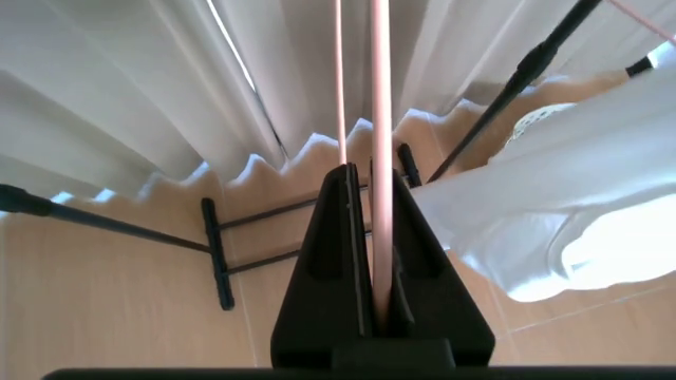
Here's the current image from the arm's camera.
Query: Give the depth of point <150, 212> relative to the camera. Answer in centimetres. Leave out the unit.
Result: 126.0
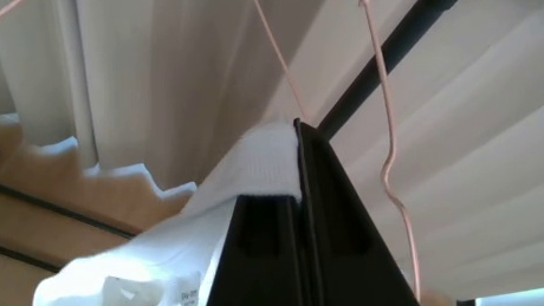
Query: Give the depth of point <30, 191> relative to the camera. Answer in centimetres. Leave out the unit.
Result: 112.5
